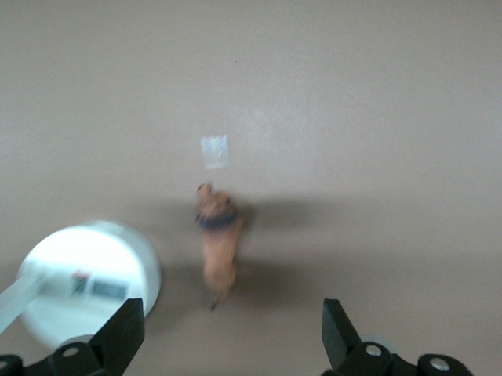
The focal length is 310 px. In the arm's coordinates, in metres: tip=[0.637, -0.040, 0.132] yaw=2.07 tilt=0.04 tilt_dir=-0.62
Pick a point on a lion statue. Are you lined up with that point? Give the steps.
Lion statue: pixel (217, 239)
Going straight down, the gripper lands at: (248, 239)
Offset right in the picture ≈ -0.020 m
Offset up in the picture ≈ 0.017 m
Picture right, in the arm's axes = (cos(yaw), sin(yaw)) = (cos(2.07), sin(2.07)) = (-0.479, 0.878)
Picture up, in the arm's axes = (-sin(yaw), cos(yaw)) = (-0.878, -0.479)
Move = offset right × picture right + offset up × picture up = -0.020 × (-0.479, 0.878) + 0.017 × (-0.878, -0.479) = (-0.005, -0.026) m
Target = tip + move = (0.637, -0.040) + (-0.005, -0.026) = (0.632, -0.066) m
Distance to move = √((-0.005)² + (-0.026)²) = 0.026 m
Lined up (within 0.02 m)? 0.026 ≥ 0.02, so no
